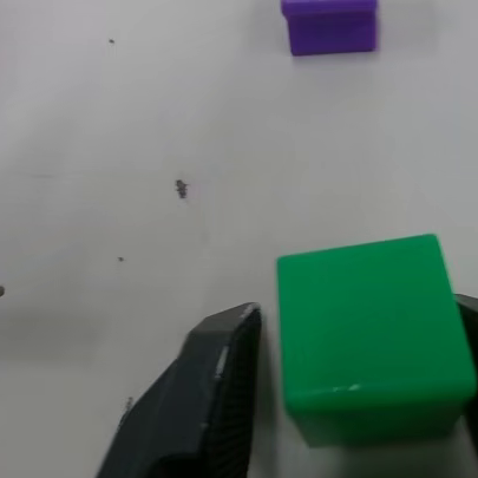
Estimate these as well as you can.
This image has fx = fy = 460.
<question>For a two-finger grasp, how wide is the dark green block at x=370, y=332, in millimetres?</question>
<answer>29 mm</answer>
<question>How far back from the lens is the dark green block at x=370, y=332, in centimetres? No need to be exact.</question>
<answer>7 cm</answer>
